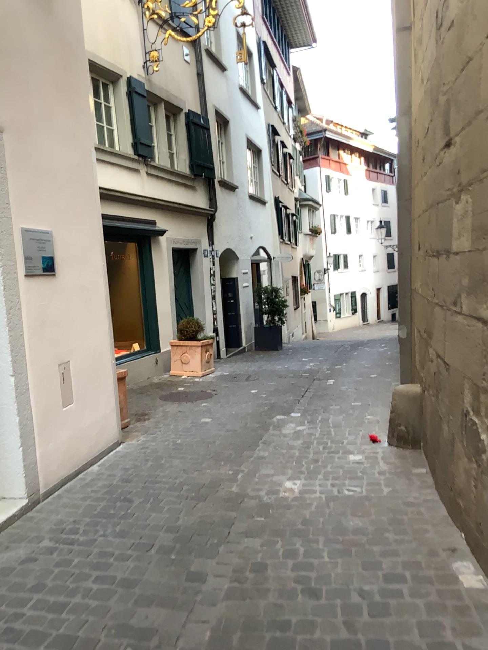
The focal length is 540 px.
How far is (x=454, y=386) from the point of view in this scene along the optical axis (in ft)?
9.18

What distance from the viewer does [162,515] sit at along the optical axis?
3.12 metres

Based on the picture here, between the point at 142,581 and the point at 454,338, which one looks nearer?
the point at 142,581

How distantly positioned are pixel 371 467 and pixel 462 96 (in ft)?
7.96

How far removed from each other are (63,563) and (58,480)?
3.56 feet

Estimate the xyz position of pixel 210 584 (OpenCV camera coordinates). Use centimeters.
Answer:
(-14, 119, 240)

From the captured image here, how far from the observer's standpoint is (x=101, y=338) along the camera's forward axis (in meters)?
4.37

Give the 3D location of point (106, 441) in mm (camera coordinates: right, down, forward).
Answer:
(-1114, 1015, 4406)

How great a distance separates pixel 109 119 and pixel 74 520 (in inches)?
133

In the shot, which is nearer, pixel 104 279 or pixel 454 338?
pixel 454 338

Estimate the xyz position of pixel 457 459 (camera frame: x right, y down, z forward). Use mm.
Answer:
(1081, 715, 2713)

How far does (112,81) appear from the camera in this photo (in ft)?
15.9

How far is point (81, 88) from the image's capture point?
4109 millimetres

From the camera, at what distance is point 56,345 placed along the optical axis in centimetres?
364

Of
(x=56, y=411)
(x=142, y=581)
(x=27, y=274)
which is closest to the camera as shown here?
(x=142, y=581)

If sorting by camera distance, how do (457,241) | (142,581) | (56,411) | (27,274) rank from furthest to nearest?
(56,411) > (27,274) > (457,241) > (142,581)

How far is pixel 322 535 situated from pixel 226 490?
0.88m

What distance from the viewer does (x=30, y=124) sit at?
346 cm

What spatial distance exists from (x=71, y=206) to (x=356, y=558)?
9.73ft

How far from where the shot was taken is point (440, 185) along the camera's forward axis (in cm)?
299

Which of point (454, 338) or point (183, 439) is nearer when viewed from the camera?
point (454, 338)

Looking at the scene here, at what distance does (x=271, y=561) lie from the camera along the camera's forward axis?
8.43ft

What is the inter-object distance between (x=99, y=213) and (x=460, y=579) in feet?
11.5
